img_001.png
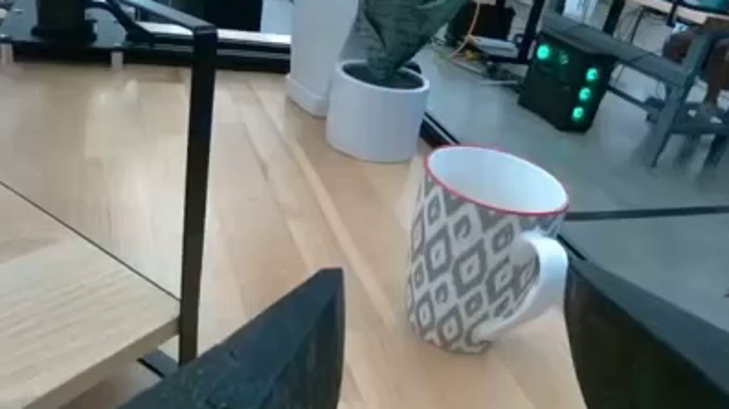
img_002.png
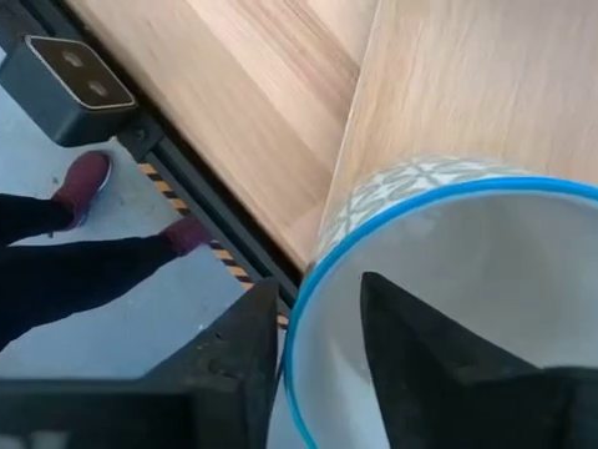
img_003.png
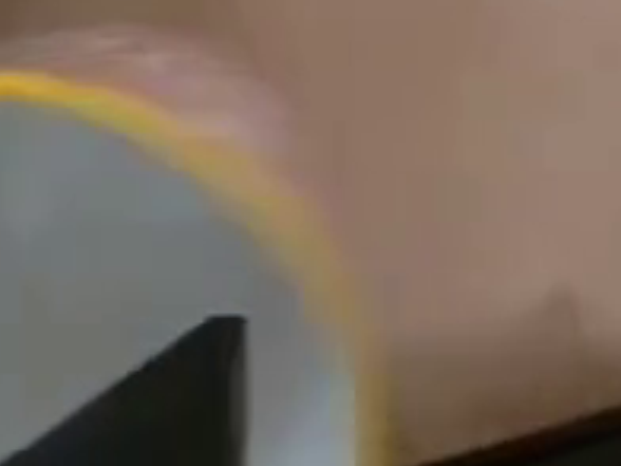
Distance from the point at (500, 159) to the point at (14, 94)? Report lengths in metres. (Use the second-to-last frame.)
0.2 meters
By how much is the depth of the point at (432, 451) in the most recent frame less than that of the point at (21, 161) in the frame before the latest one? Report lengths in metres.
0.9 meters
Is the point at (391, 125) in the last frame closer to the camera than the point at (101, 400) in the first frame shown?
yes
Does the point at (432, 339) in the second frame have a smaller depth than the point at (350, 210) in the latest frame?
yes
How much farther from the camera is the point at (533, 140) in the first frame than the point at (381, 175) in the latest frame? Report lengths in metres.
2.7 meters
